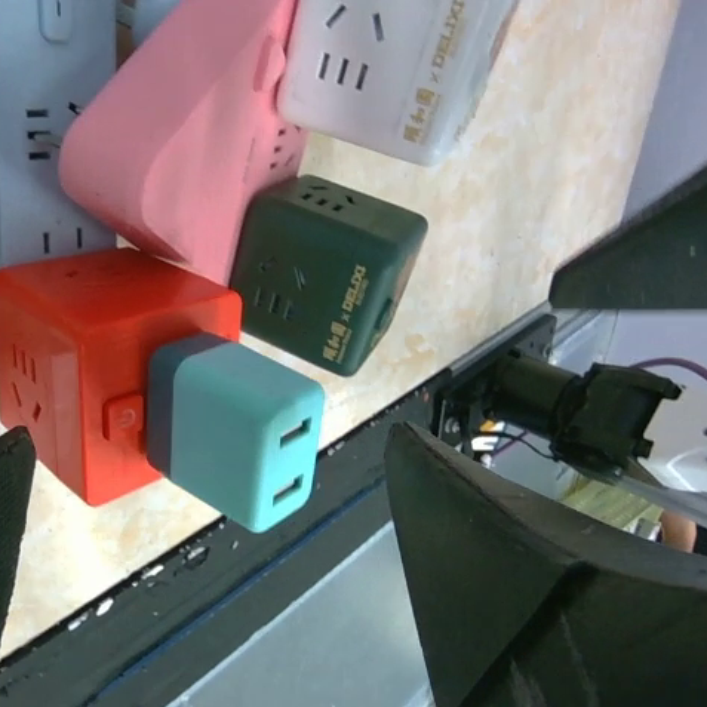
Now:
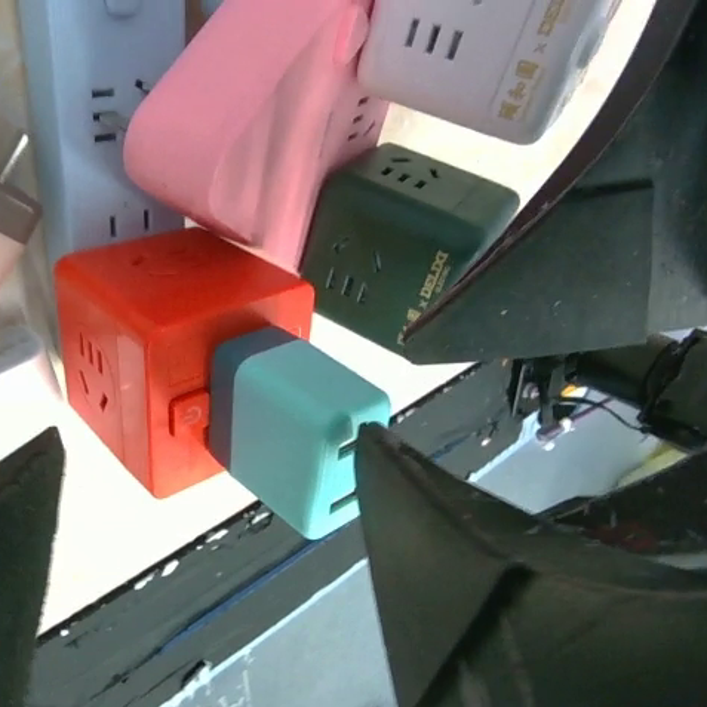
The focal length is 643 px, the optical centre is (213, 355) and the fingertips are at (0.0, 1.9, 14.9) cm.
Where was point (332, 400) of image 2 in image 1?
[273, 388]
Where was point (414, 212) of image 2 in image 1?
[333, 230]
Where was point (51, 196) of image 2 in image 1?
out of view
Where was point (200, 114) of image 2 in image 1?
[134, 126]
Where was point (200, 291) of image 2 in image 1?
[135, 297]
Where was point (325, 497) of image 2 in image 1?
[268, 488]
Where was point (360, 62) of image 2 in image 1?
[279, 93]
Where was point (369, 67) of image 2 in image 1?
[287, 97]
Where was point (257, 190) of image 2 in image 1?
[188, 201]
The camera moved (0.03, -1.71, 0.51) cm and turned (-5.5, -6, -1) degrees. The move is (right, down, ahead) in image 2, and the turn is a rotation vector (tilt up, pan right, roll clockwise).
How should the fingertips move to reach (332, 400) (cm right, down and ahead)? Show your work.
In image 1: (273, 388)
Lens distortion: small
With the camera's turn undone = (273, 388) rotated by (5.5, 6, 1) degrees = (342, 328)
Parallax in y = 328 - 400 = -72 px
Pixels from centre = 328 - 355 = -27 px
Depth = (focal length * move down - pixels from centre * move ahead) / parallax = (643 * (-1.71) - (-27) * 0.51) / (-72) = (-1099.53 - (-13.77)) / (-72) = -1085.76 / (-72) = 15.1 cm
Right of the camera = (x - centre x) * depth / focal length = (332 - 213) * 15.1 / 643 = 2.8 cm
Down from the camera = (y - centre y) * depth / focal length = (400 - 355) * 15.1 / 643 = 1.1 cm
From the fingertips = (right, down, depth) - fingertips = (2.8, 1.1, 15.1) - (0.0, 1.9, 14.9) = (2.8, -0.8, 0.2) cm
Between the fingers? maybe
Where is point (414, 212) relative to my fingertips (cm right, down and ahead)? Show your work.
In image 1: (333, 230)
Lens distortion: small
With the camera's turn undone = (333, 230) rotated by (5.5, 6, 1) degrees = (411, 163)
Parallax in y = 163 - 212 = -49 px
Pixels from centre = 163 - 355 = -192 px
Depth = (focal length * move down - pixels from centre * move ahead) / parallax = (643 * (-1.71) - (-192) * 0.51) / (-49) = (-1099.53 - (-97.92)) / (-49) = -1001.61 / (-49) = 20.4 cm
Right of the camera = (x - centre x) * depth / focal length = (414 - 213) * 20.4 / 643 = 6.4 cm
Down from the camera = (y - centre y) * depth / focal length = (212 - 355) * 20.4 / 643 = -4.5 cm
From the fingertips = (right, down, depth) - fingertips = (6.4, -4.5, 20.4) - (0.0, 1.9, 14.9) = (6.4, -6.4, 5.5) cm
Between the fingers? no
